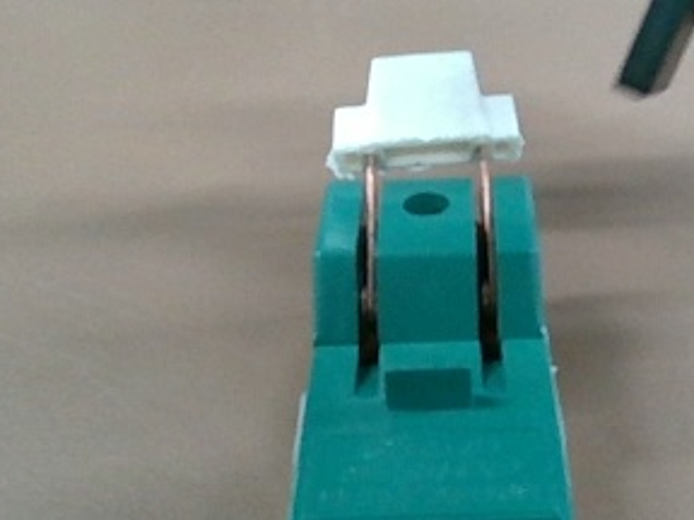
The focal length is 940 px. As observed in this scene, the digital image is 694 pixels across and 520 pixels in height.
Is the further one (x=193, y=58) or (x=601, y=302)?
(x=193, y=58)

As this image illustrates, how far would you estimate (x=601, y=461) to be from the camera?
0.182m

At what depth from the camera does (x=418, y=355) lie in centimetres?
16.0

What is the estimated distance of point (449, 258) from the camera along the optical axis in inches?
6.45

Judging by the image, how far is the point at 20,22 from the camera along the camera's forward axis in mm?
414

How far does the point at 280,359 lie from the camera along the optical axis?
21.7cm

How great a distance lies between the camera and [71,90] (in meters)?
0.352

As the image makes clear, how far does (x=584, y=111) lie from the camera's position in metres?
0.311

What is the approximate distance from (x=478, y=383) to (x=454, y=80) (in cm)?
7.5

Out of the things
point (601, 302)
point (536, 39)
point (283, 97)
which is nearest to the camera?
point (601, 302)

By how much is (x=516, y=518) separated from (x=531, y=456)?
0.042ft

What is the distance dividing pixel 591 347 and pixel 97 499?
0.361 ft

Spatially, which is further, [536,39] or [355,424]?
[536,39]

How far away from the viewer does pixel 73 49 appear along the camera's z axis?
0.385 metres

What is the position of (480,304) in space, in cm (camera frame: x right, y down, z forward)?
(2.5, 0.8, 16.9)

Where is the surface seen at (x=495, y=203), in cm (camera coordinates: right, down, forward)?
(2.8, -1.1, 17.7)

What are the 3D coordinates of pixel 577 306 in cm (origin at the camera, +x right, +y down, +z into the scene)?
(5.7, 1.2, 22.4)

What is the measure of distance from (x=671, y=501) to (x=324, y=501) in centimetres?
7.3

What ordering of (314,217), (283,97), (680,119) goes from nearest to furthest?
(314,217) → (680,119) → (283,97)

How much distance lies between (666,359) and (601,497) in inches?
1.78

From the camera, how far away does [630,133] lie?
0.297 metres

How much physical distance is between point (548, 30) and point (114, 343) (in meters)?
0.230

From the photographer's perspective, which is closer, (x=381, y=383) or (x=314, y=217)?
(x=381, y=383)
